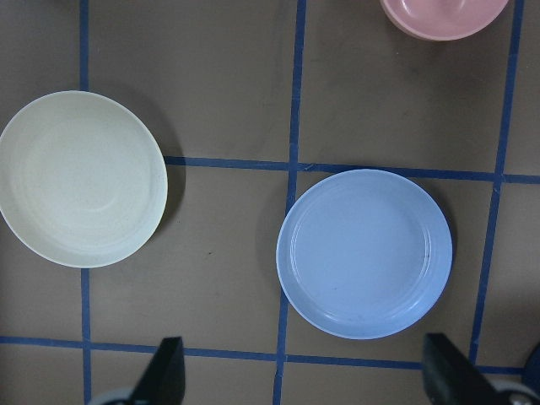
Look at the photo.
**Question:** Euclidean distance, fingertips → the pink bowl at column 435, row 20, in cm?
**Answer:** 40.2

